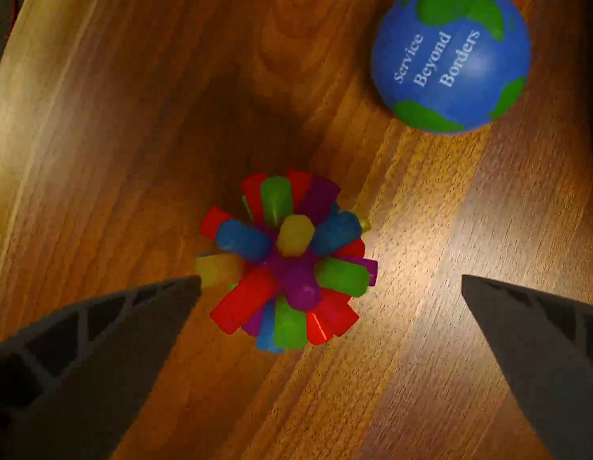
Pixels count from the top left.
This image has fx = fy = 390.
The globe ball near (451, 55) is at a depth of 12 cm.
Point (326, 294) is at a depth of 15 cm.
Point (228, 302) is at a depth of 14 cm.
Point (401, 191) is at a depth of 19 cm.
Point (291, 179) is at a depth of 16 cm.
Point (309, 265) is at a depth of 14 cm.
